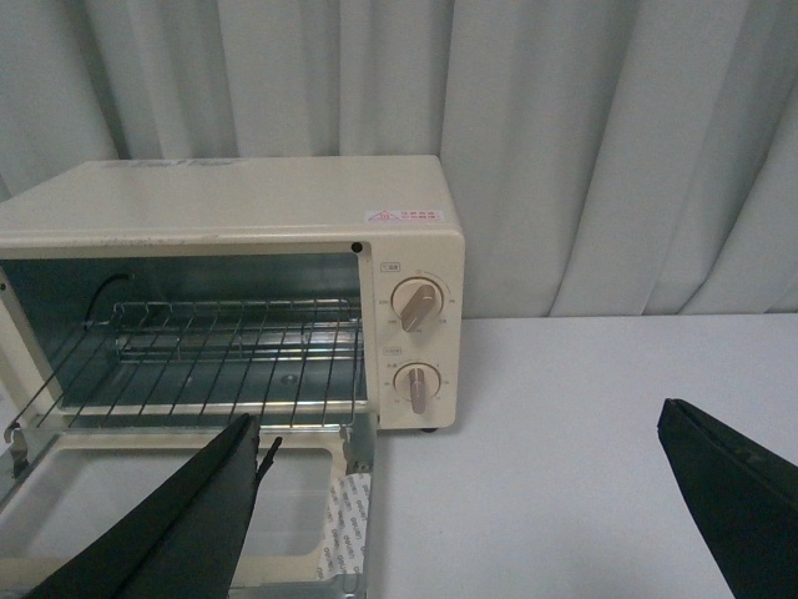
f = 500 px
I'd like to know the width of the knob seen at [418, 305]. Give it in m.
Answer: Probably around 0.034 m.
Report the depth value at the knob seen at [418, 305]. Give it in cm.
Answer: Maybe 33.6 cm.
